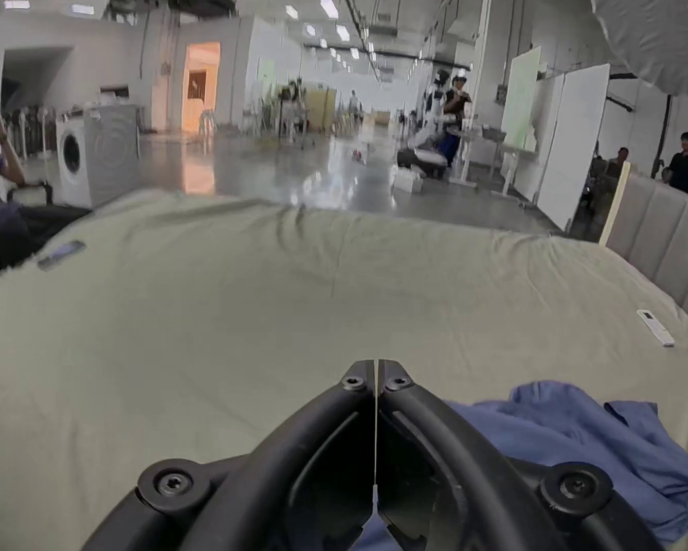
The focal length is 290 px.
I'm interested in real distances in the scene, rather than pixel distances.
Operator: How far apart, point to point, are the point at (x=213, y=277) and the point at (x=320, y=102)?
Robot: Looks like 6.63 metres.
Operator: How far apart, point to point, are the point at (x=554, y=205) and the point at (x=543, y=216)?
Robot: Looks like 0.40 metres.
Operator: How far apart, point to point, are the point at (x=477, y=107) and the point at (x=566, y=38)?
Robot: Looks like 3.45 metres.
Operator: Given the point at (x=554, y=205) and the point at (x=320, y=102), return the one farther from the camera.
Robot: The more distant is the point at (x=320, y=102).
Operator: At what distance from the camera does the point at (x=213, y=277) appear?
Robot: About 0.56 metres from the camera.
Operator: When you look at this picture and think about how far things are from the camera, which would you say is nearer, the point at (x=543, y=216) or the point at (x=477, y=107)?
Robot: The closer one is the point at (x=543, y=216).
Operator: What's the camera's distance to the point at (x=199, y=85)?
Robot: 5.58 metres from the camera.
